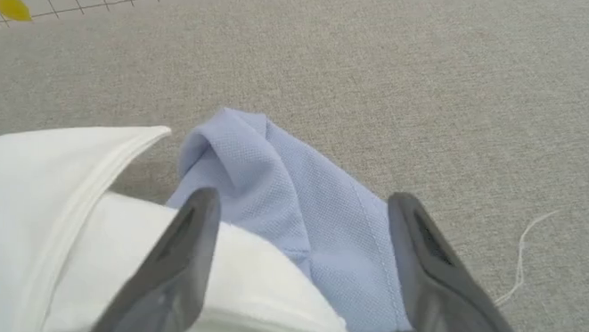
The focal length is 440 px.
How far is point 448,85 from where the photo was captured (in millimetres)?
254

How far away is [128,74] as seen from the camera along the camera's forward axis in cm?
27.9

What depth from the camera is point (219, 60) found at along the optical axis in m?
0.283

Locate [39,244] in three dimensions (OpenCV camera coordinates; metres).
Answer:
(-0.081, 0.025, 0.139)

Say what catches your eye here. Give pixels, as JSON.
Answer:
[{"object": "loose white thread", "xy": [524, 252]}]

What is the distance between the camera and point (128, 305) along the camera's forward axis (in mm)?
74

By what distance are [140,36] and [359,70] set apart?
0.532 feet

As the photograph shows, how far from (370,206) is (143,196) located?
108mm

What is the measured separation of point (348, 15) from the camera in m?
0.311

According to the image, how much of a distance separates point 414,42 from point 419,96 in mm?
54

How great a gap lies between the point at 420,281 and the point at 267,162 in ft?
0.288

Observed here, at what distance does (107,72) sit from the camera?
0.925 feet

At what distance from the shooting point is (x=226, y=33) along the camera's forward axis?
0.306 metres

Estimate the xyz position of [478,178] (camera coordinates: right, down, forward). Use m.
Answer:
(0.089, 0.006, 0.211)

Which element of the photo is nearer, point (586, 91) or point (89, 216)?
point (89, 216)

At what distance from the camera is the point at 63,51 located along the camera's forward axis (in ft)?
1.007

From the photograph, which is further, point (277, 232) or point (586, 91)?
point (586, 91)

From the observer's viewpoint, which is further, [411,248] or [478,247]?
[478,247]
